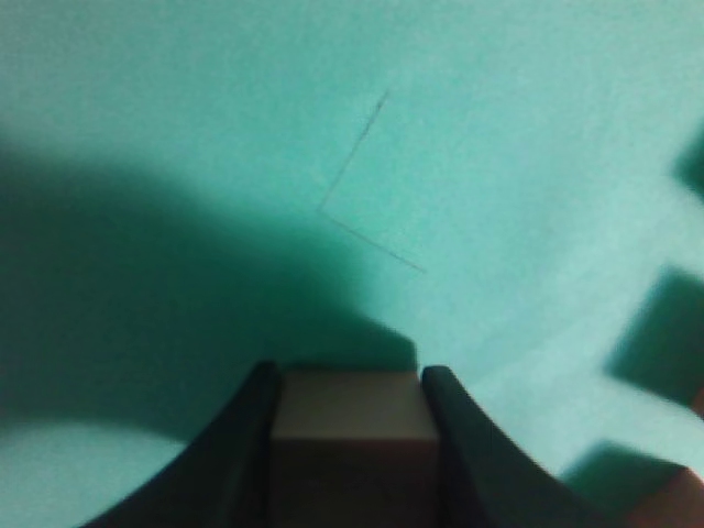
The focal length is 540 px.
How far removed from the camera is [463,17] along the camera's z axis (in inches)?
4.26

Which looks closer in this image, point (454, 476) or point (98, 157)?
point (454, 476)

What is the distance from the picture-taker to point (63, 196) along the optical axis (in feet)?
0.37

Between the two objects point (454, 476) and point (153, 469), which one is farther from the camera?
point (153, 469)

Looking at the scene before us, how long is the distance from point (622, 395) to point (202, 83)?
0.12 meters

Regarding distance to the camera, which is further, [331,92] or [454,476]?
[331,92]

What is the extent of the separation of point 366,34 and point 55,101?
2.48 inches

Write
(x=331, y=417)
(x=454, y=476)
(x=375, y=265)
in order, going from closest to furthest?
(x=454, y=476), (x=331, y=417), (x=375, y=265)

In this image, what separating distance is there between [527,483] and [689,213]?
0.263 ft

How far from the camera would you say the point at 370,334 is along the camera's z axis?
0.410 ft

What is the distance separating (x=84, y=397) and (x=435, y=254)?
0.09 meters

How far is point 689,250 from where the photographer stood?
0.408 ft

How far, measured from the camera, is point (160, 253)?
4.60 inches

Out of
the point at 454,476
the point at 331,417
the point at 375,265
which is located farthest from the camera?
the point at 375,265

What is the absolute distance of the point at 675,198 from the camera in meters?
0.12

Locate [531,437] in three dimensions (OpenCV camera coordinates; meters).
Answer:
(0.044, 0.048, 0.135)

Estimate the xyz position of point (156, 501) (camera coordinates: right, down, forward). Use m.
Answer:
(-0.025, 0.033, 0.069)

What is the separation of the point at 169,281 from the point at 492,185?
73 millimetres

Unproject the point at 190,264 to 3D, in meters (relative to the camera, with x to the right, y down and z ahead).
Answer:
(-0.036, 0.004, 0.118)

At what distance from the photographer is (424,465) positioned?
0.307 feet

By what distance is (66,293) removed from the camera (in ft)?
0.39

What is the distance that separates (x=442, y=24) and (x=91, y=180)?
7.8 centimetres

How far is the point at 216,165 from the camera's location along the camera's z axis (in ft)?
0.37
